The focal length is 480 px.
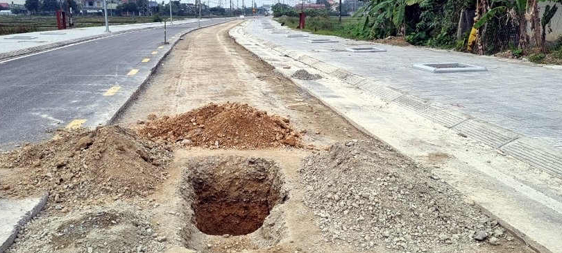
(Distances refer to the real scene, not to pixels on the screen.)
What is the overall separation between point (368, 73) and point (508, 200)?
8343 millimetres

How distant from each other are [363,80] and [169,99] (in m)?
4.62

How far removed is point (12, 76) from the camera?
485 inches

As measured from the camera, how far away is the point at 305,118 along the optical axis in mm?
8385

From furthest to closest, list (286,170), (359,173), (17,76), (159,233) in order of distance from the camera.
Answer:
(17,76) > (286,170) > (359,173) > (159,233)

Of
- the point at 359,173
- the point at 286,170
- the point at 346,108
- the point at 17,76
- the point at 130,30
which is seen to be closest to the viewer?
the point at 359,173

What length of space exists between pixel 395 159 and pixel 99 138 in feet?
10.7

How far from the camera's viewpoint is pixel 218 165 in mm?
5805

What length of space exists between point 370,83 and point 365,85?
0.39ft

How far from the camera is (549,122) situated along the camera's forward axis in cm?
718

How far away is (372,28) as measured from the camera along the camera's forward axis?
90.0ft

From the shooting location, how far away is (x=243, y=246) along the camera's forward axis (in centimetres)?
405

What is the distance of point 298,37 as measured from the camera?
31160 mm

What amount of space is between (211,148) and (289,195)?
1.79 meters

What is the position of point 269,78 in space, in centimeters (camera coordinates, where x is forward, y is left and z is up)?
(1324, 31, 132)

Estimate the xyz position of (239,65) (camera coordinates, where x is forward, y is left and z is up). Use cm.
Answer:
(1590, 136, 199)

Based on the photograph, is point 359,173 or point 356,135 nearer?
point 359,173

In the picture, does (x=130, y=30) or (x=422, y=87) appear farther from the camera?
(x=130, y=30)

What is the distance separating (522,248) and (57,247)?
3.60 meters

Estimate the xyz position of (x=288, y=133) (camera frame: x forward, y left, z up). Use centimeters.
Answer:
(687, -10, -10)

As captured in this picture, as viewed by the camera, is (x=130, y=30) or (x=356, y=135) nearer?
(x=356, y=135)

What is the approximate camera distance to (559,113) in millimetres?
7790

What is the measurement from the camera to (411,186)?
4.53 metres
